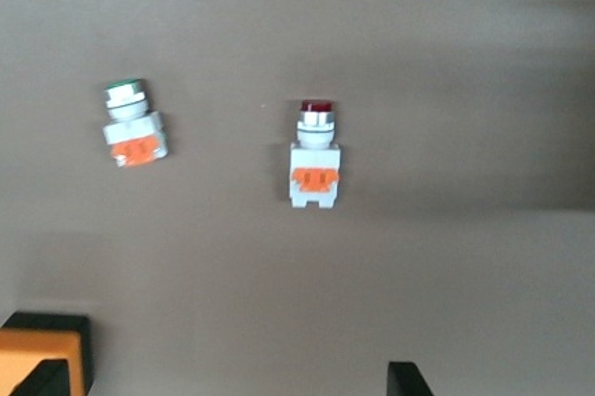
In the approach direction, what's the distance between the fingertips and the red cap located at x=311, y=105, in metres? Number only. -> 0.248
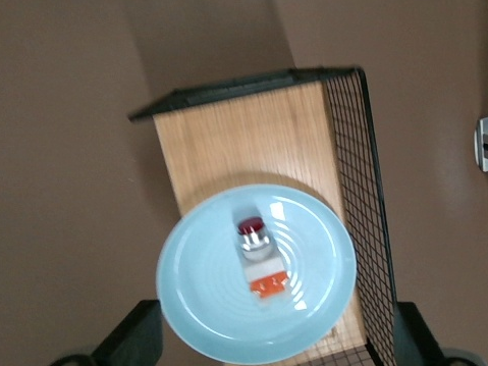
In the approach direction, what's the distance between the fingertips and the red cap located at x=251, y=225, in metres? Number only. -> 0.190
